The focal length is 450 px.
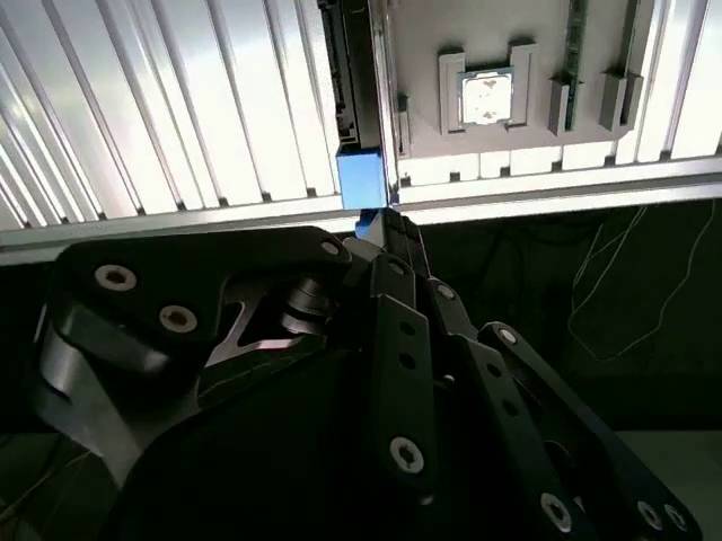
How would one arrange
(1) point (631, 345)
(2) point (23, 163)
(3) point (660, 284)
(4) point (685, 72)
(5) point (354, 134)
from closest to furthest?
(5) point (354, 134)
(4) point (685, 72)
(2) point (23, 163)
(3) point (660, 284)
(1) point (631, 345)

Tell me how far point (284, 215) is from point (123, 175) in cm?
14.3

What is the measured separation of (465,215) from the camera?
379 mm

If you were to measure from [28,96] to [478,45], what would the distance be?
1.144 feet

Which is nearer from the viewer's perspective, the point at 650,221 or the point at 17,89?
the point at 17,89

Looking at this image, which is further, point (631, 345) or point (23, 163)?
point (631, 345)

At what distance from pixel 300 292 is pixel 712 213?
152.7 cm

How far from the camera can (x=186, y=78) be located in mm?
336

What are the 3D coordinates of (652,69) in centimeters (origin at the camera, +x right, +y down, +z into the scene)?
(20.5, -13.9, 30.9)

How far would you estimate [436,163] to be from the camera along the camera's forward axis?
357mm

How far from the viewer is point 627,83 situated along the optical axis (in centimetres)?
29.1

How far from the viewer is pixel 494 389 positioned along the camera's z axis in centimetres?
8.8

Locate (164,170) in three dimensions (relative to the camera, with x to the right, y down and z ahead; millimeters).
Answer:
(-167, -83, 379)

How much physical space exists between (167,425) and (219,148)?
0.332 meters

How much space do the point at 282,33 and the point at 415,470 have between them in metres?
0.324

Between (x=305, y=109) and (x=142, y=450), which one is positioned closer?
(x=142, y=450)

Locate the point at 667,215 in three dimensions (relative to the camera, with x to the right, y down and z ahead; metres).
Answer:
(0.874, -0.149, 1.255)

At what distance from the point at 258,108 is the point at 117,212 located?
171mm

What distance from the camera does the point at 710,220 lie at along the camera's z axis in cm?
125.5

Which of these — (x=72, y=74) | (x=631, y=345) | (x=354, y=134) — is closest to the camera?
(x=354, y=134)

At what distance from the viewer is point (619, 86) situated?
28.8 centimetres

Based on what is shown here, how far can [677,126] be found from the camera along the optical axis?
32.8 centimetres

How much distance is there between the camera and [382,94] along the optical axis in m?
0.187
